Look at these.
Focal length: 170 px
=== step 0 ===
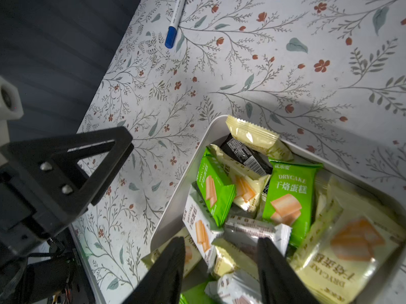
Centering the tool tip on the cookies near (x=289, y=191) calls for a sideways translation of 3 inches right.
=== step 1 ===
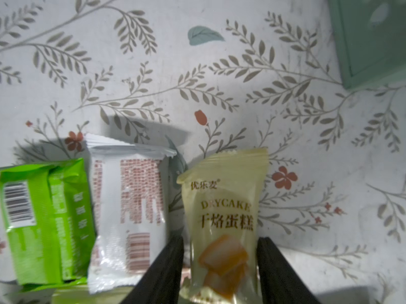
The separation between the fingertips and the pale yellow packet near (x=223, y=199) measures 1 inch.
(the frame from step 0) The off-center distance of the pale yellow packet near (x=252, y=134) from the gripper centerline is 1 inch right.
